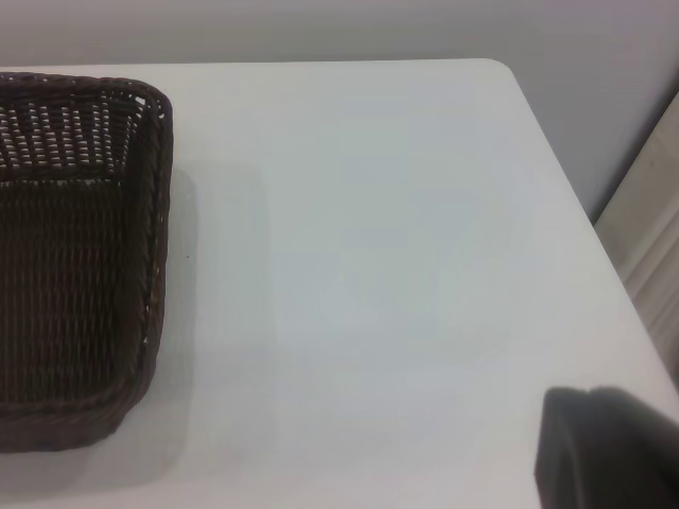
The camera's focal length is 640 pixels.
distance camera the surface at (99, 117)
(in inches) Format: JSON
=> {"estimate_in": 20}
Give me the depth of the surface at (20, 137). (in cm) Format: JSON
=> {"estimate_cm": 51}
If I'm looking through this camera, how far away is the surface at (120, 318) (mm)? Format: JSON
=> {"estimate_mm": 456}
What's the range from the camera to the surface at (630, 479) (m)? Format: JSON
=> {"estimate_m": 0.09}
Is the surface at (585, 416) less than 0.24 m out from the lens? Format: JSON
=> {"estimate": true}
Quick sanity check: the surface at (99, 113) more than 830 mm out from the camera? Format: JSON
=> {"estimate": false}
